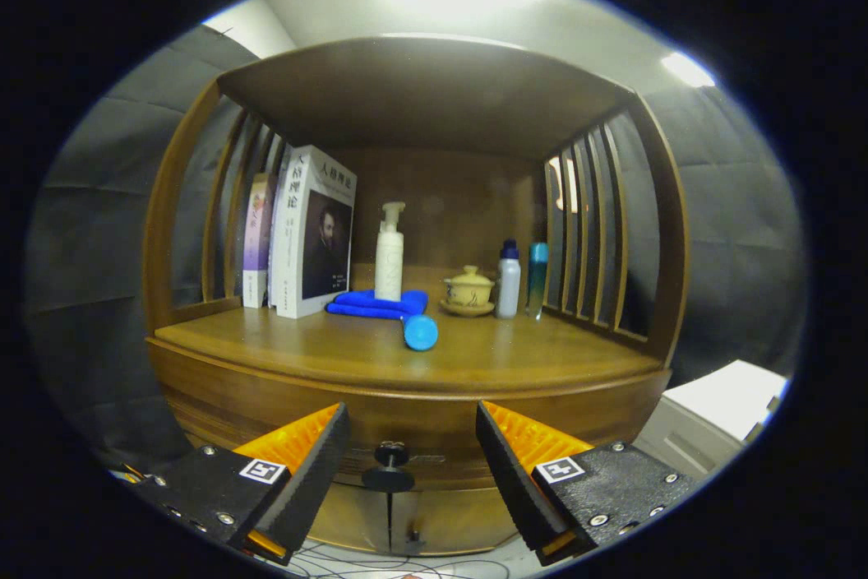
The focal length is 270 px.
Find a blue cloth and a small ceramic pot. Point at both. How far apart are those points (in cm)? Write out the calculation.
Blue cloth: at (355, 302), depth ~ 37.9 cm
Small ceramic pot: at (468, 285), depth ~ 38.6 cm
Difference across the image ~ 16.4 cm
Depth difference = 38.6 - 37.9 = 0.7 cm
Straight-line distance = sqrt(difference across the image**2 + depth difference**2) = sqrt(16.4**2 + 0.7**2) = 16.4 cm
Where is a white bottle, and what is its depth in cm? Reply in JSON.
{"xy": [391, 238], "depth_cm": 40.2}
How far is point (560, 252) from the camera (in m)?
0.46
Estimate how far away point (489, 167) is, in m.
0.48
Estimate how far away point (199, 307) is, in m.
0.27
